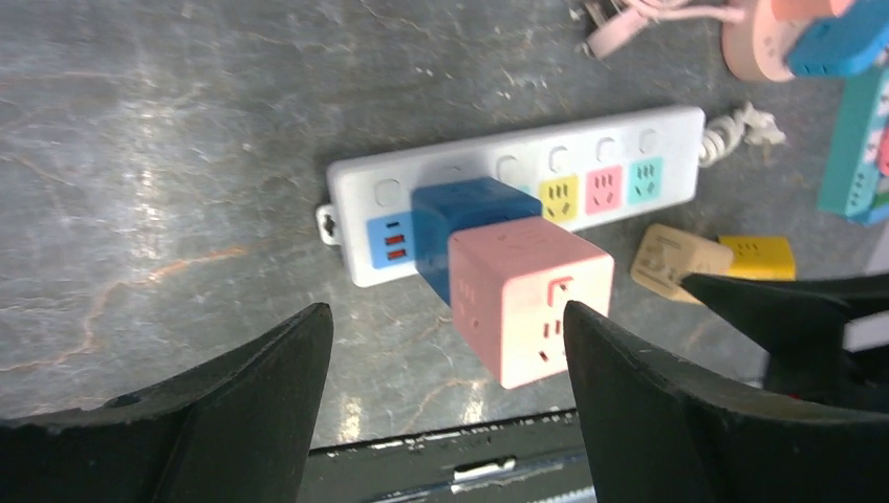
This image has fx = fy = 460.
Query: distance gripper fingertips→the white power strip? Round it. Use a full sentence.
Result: Measured from the fingertips, the white power strip is 24 cm away.
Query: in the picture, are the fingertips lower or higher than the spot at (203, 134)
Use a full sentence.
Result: In the picture, the fingertips appear lower than the spot at (203, 134).
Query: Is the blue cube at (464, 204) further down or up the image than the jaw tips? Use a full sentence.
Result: The blue cube at (464, 204) is further up in the image.
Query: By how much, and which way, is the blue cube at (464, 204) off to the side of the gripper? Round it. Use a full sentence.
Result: To be in line with the blue cube, the fingertips should slide 1 cm right.
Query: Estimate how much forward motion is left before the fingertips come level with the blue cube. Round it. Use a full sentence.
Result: The forward distance from the fingertips along the gripper's axis to the blue cube is 10 cm.
